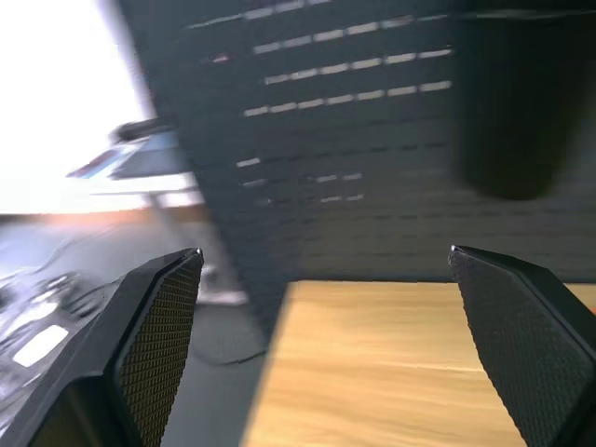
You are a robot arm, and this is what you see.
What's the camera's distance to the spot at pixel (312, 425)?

The camera is 12.1 in from the spot at pixel (312, 425).

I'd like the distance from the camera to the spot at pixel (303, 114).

About 12.8 in.

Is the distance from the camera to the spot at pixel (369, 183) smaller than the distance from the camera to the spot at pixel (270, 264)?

Yep

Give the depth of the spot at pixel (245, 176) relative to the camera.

Roughly 15.5 in from the viewpoint.

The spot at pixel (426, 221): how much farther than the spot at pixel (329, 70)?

Looks like 2.4 in.

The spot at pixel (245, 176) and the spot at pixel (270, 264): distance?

Best guess: 5.1 in.

